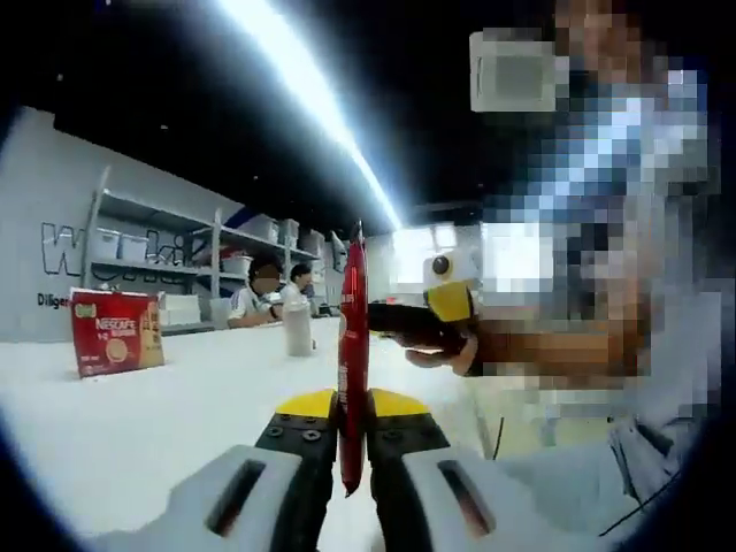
<question>Tell me the distance from the viewpoint to the red pouch @ (x=353, y=345).
1. 5 cm 2. 10 cm 3. 2 cm 4. 22 cm</question>
<answer>2.</answer>
<question>Between point (x=522, y=424) and the red pouch @ (x=353, y=345), how far is it?
1. 6 cm 2. 22 cm 3. 12 cm</question>
<answer>2.</answer>
<question>What's the z-distance of point (x=315, y=225) from the camera?
1. 795 cm 2. 1204 cm 3. 525 cm</question>
<answer>3.</answer>
<question>Estimate the distance between the camera and point (x=362, y=478).
1. 138 cm 2. 14 cm 3. 64 cm 4. 30 cm</question>
<answer>2.</answer>
<question>How far back from the lens is point (x=403, y=116)?
1. 224 cm 2. 103 cm</question>
<answer>1.</answer>
<question>So how far away from us is point (x=260, y=309) in this picture?
1. 56 cm 2. 96 cm 3. 32 cm 4. 164 cm</question>
<answer>4.</answer>
<question>i need the depth for point (x=522, y=424)
1. 4 cm 2. 8 cm 3. 17 cm</question>
<answer>3.</answer>
